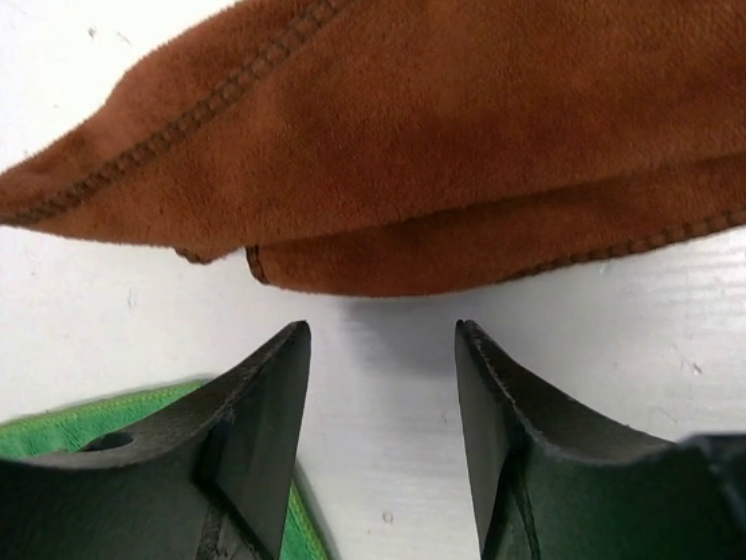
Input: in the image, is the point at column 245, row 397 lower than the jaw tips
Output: Yes.
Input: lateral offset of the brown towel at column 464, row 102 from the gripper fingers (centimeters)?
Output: 2.1 right
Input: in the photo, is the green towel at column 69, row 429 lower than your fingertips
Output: Yes.
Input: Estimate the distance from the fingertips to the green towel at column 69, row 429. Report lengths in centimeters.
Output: 15.8
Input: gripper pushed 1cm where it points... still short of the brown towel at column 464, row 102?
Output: Yes.
